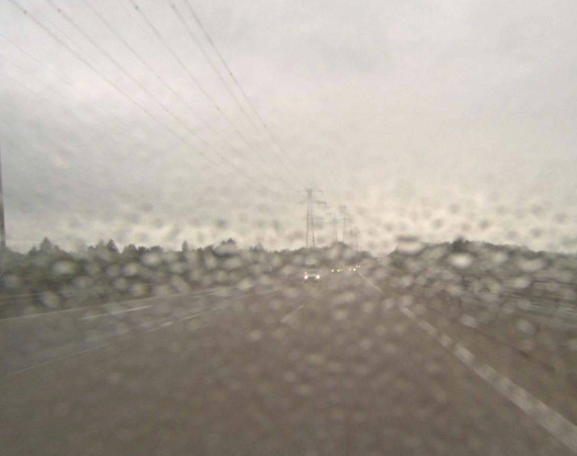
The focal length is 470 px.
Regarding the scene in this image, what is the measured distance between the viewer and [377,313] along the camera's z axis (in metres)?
15.9

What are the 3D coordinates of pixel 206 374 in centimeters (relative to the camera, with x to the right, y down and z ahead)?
(-128, 241, 772)

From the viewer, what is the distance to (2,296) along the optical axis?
73.5 feet

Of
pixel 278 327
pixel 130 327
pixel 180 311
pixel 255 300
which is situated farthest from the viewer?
pixel 255 300

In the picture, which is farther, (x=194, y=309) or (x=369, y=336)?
(x=194, y=309)

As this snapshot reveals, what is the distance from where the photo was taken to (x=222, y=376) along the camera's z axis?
24.4 feet

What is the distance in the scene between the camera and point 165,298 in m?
30.3

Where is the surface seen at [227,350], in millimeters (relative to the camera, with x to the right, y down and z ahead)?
(-1220, 2637, 10052)

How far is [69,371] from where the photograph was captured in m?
8.67

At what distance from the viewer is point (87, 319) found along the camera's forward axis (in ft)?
59.0

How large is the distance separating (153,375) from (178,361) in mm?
1197

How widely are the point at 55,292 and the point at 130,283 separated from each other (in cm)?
832

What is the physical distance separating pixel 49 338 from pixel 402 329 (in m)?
9.46

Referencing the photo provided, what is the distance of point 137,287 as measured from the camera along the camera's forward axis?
3260 cm

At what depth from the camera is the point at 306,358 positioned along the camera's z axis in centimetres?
836

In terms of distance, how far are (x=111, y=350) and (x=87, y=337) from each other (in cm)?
289

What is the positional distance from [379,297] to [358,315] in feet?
28.1

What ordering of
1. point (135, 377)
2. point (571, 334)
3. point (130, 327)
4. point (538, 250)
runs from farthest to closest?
point (538, 250) > point (130, 327) > point (135, 377) > point (571, 334)

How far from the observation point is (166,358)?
369 inches

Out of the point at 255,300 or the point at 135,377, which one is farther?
the point at 255,300

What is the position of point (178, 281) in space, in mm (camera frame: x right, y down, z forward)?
(-9421, 4879, 42999)

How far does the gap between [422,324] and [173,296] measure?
2281 centimetres

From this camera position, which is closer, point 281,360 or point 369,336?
point 281,360
